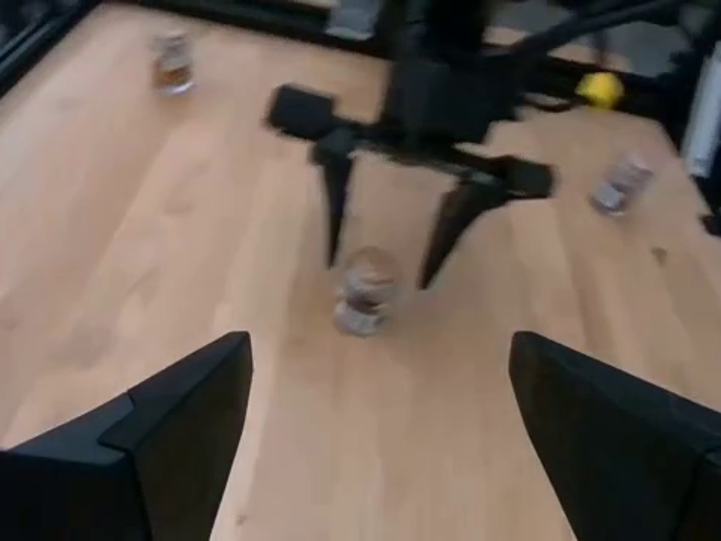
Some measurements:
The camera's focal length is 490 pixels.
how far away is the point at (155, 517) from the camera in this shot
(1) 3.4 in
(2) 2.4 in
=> (2)
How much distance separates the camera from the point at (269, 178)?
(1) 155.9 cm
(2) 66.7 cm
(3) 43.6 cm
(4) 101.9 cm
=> (3)
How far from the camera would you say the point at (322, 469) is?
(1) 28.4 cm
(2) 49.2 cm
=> (1)
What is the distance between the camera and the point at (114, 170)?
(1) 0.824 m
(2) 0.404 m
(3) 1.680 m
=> (2)
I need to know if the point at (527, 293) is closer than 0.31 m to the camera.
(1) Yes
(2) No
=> (2)
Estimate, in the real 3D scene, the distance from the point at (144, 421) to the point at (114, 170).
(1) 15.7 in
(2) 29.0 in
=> (1)
